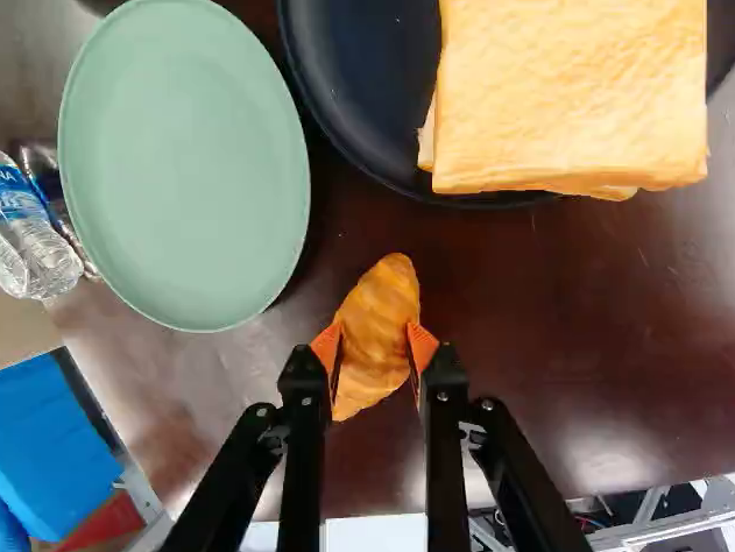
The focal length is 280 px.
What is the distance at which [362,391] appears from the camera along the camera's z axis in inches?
7.43

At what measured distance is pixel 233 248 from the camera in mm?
239

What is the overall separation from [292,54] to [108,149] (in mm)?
198

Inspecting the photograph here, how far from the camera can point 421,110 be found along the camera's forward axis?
17.5cm

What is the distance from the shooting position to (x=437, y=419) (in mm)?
114

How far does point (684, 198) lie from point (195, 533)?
267 millimetres

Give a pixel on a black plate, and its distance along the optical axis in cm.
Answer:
[355,101], 18.2 cm

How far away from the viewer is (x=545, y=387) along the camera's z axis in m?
0.192

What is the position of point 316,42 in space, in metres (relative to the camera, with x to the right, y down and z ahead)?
(-0.032, -0.146, 0.179)

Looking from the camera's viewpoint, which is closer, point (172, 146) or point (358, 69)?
point (358, 69)

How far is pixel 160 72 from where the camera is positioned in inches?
8.75

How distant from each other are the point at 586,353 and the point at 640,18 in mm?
178

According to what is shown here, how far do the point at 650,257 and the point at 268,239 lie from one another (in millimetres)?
257

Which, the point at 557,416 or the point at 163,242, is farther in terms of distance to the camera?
the point at 163,242

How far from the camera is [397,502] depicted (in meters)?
0.253

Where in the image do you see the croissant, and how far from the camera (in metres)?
[379,317], 0.180 metres

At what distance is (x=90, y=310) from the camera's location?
32.0cm

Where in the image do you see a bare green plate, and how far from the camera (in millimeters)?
[184,165], 236 millimeters

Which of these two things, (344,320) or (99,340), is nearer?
(344,320)

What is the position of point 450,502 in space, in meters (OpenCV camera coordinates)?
(0.026, 0.071, 0.084)
